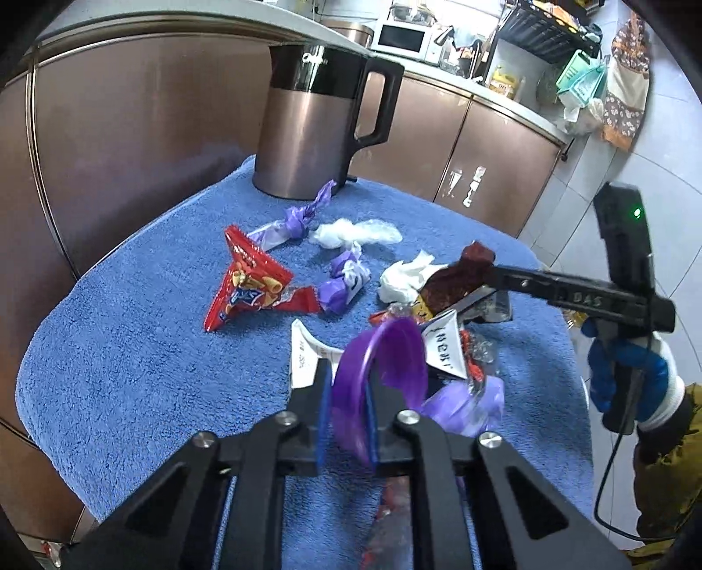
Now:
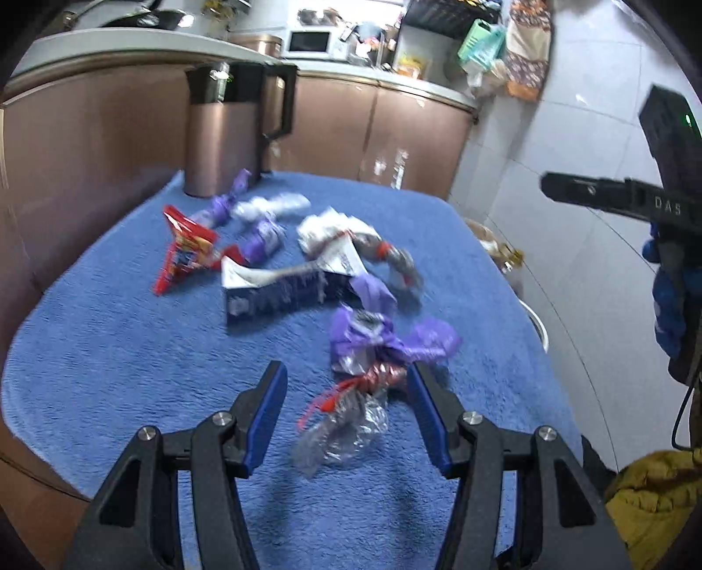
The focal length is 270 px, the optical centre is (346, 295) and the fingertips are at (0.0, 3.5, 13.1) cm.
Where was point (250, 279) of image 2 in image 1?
[324, 353]
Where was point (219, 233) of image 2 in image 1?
[292, 264]
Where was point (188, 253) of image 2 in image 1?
[251, 291]
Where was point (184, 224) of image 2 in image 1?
[250, 255]
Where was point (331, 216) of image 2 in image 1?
[421, 260]
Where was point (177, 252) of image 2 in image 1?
[237, 288]
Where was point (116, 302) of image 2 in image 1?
[154, 324]
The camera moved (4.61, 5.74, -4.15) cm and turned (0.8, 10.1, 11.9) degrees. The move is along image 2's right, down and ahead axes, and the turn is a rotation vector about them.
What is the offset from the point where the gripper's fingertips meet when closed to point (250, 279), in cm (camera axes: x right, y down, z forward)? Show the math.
Same point in image 1: (324, 353)
Lens distortion: small
With the camera's turn undone = (324, 353) rotated by (-0.8, -10.1, -11.9) degrees = (289, 367)
Disparity in y = 367 - 279 = 88 px
Pixels from centre = 367 - 295 = 72 px
Depth = (focal length * move down - pixels from centre * move ahead) / disparity = (270 * 5.74 - 72 * (-4.15)) / 88 = (1549.8 - (-298.8)) / 88 = 1848.6 / 88 = 21.0 cm
Right of the camera ~ -7.9 cm
Down from the camera ~ -1.3 cm
From the fingertips = (right, down, depth) - fingertips = (-7.9, -1.3, 21.0) - (0.0, 3.5, 13.1) = (-7.9, -4.8, 7.9) cm
Between the fingers? no
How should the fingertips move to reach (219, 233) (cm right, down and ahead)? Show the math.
Same point in image 1: (292, 264)
Lens distortion: too large to triangulate
Estimated depth ~ 31.0 cm
Right of the camera ~ -16.2 cm
Down from the camera ~ -7.9 cm
From the fingertips = (right, down, depth) - fingertips = (-16.2, -7.9, 31.0) - (0.0, 3.5, 13.1) = (-16.2, -11.4, 17.9) cm
Between the fingers? no
